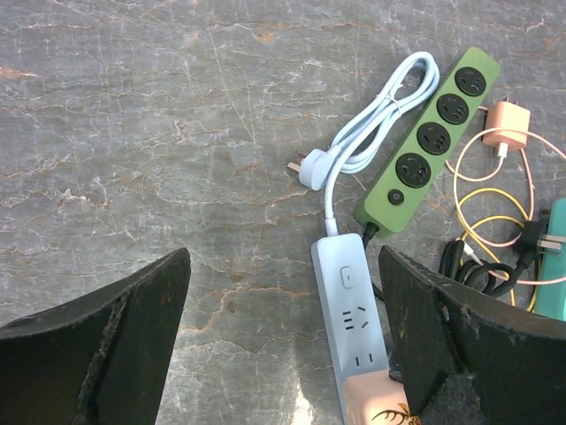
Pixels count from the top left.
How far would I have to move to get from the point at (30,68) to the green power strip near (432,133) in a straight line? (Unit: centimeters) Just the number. 38.6
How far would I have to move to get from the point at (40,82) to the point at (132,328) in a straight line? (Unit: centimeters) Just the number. 31.7
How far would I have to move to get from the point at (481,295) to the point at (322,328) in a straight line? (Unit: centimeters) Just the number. 24.3
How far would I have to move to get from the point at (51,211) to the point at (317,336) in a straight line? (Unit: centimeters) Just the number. 25.6
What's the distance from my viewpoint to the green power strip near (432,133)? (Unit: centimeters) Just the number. 35.3
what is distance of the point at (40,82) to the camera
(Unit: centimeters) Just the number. 30.9
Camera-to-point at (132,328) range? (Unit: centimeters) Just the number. 9.4
